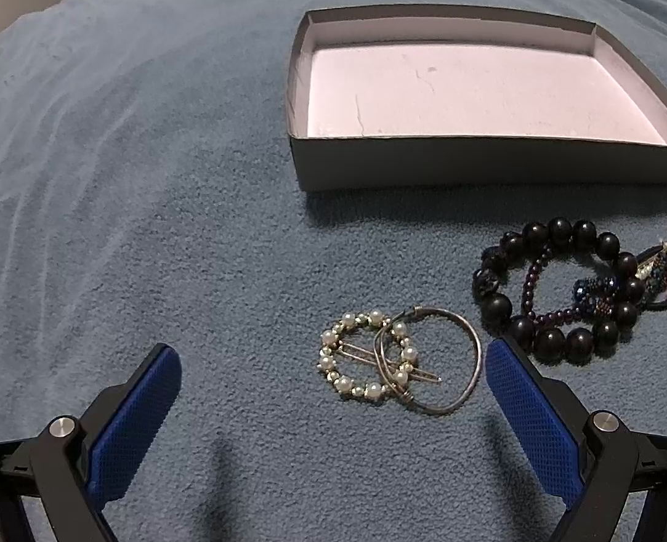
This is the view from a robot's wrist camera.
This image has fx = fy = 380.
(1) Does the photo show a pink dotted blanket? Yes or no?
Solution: no
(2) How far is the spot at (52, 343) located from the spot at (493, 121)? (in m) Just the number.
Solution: 0.298
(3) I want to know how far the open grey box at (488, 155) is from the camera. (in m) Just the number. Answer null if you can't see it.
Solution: 0.171
